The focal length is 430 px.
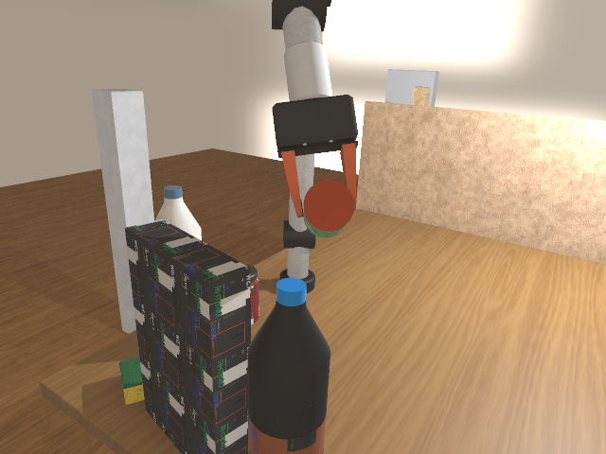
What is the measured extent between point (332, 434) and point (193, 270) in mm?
362

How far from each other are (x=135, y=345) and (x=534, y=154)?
3.960 feet

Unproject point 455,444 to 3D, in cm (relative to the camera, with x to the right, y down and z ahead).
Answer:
(22.6, 32.2, 63.7)

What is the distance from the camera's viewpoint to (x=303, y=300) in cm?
42.6

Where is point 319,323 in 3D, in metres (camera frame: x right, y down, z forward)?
(0.035, 0.207, 0.920)

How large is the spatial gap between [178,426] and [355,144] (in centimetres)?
44.7

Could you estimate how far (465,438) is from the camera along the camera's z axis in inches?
25.50

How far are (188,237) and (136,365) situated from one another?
12.13 inches

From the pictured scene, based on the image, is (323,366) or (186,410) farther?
(186,410)

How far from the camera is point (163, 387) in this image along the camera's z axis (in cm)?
59.5

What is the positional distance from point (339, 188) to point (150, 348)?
348 mm

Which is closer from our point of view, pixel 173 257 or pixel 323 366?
pixel 323 366

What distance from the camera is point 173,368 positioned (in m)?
0.553

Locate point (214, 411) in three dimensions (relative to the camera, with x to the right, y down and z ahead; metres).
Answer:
(-0.102, 0.213, 0.495)

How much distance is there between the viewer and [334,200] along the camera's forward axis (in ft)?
1.625

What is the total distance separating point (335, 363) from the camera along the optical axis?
79.9 centimetres

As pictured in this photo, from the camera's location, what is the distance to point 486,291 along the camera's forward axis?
3.555 feet

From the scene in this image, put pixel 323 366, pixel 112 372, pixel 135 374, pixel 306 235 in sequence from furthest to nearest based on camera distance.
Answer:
pixel 306 235
pixel 112 372
pixel 135 374
pixel 323 366

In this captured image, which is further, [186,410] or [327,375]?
[186,410]

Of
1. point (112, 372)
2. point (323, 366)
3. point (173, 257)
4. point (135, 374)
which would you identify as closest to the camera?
point (323, 366)

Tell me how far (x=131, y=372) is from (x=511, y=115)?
1232mm

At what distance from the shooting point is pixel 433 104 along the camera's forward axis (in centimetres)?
227.4

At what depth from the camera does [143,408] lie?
2.229ft
